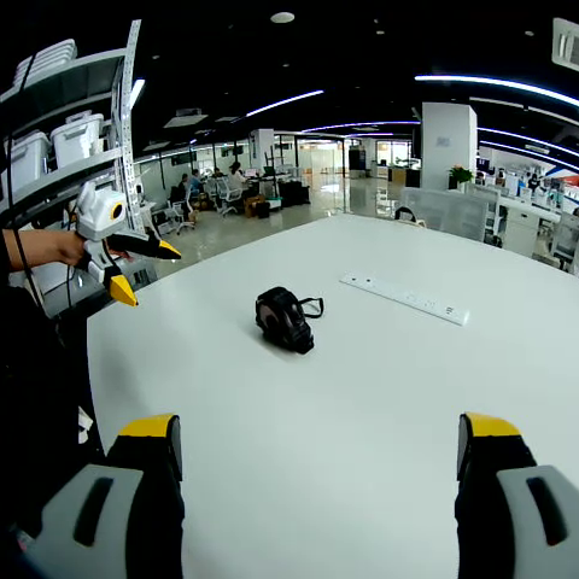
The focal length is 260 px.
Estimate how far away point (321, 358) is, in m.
0.378
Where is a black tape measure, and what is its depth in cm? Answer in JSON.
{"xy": [282, 316], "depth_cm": 37.1}
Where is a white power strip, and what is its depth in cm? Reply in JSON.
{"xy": [449, 313], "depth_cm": 45.8}
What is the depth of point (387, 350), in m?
0.385
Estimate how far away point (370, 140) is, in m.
4.971
